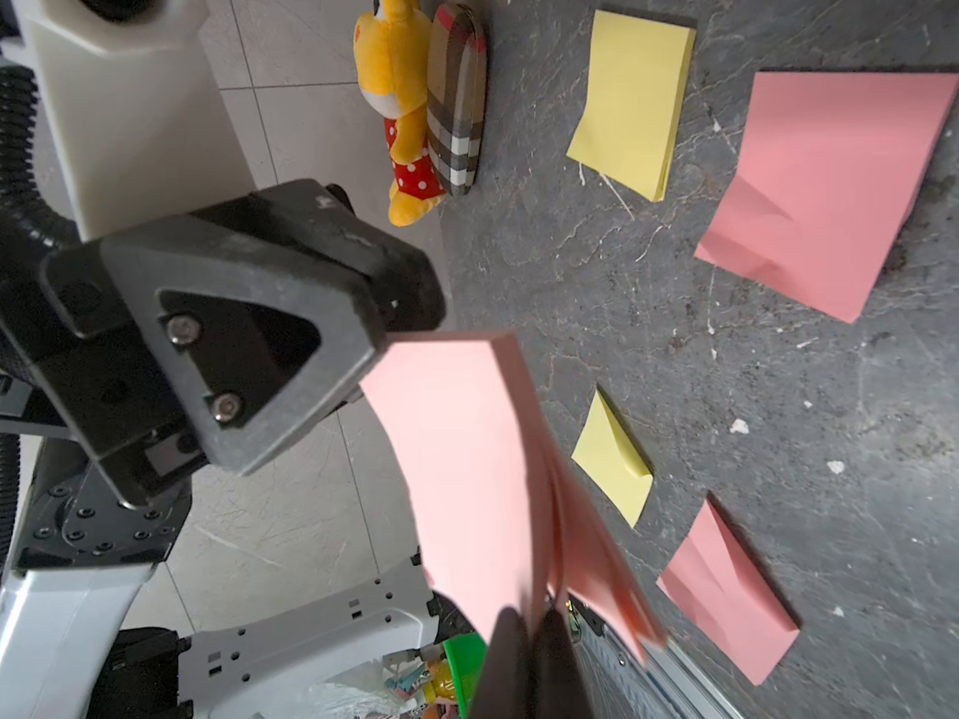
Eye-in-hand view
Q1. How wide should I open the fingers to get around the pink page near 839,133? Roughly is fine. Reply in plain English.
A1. Something like 7 cm.

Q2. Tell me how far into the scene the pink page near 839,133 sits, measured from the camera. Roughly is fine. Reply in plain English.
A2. Maybe 18 cm.

